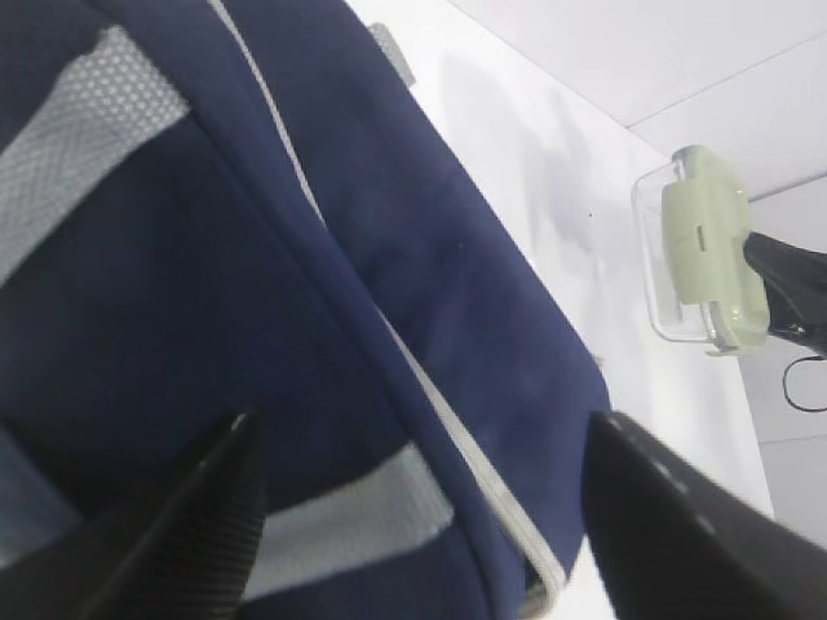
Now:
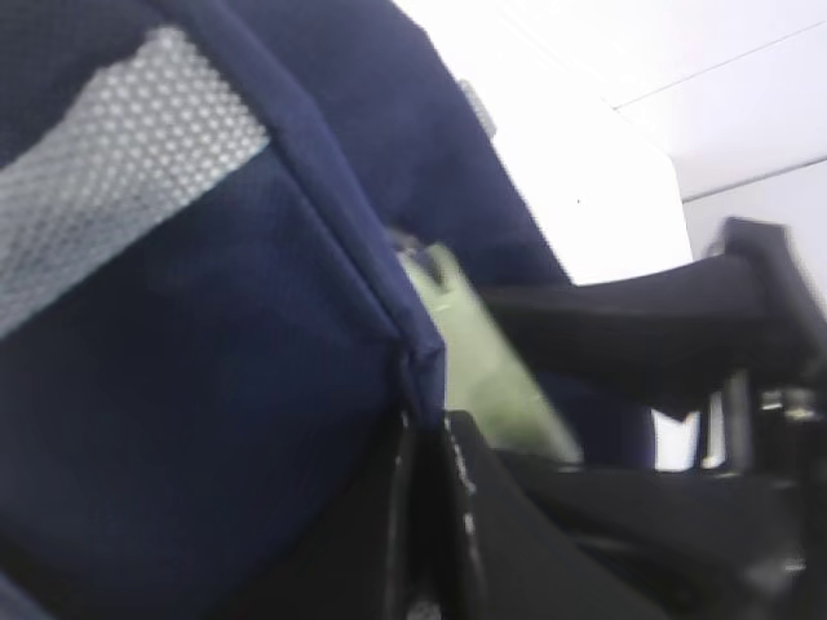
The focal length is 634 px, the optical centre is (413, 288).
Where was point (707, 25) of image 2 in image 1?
[704, 45]
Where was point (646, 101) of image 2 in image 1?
[654, 121]
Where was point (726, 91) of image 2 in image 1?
[732, 107]
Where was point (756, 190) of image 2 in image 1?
[775, 203]
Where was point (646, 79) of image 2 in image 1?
[651, 100]
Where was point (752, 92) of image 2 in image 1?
[758, 107]
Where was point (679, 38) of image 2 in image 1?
[678, 59]
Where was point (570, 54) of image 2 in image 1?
[574, 80]
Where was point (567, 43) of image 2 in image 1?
[570, 70]
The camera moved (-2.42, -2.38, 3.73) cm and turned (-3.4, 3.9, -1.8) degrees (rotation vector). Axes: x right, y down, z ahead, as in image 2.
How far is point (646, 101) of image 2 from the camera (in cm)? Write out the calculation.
Match in image 1: (654, 121)
Lens distortion: small
With the camera's turn undone = (654, 121) rotated by (3.4, -3.9, 1.8) degrees = (615, 92)
Parallax in x = 615 - 646 = -31 px
Pixels from centre = 615 - 413 = 202 px
Depth = (focal length · move right - pixels from centre · move ahead) / parallax = (634 · (-2.42) - 202 · 3.73) / (-31) = (-1534.28 - 753.46) / (-31) = -2287.74 / (-31) = 73.8 cm
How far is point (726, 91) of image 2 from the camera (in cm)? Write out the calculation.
Match in image 1: (732, 107)
Lens distortion: small
With the camera's turn undone = (732, 107) rotated by (3.4, -3.9, 1.8) degrees = (691, 81)
Parallax in x = 691 - 726 = -35 px
Pixels from centre = 691 - 413 = 278 px
Depth = (focal length · move right - pixels from centre · move ahead) / parallax = (634 · (-2.42) - 278 · 3.73) / (-35) = (-1534.28 - 1036.94) / (-35) = -2571.22 / (-35) = 73.5 cm
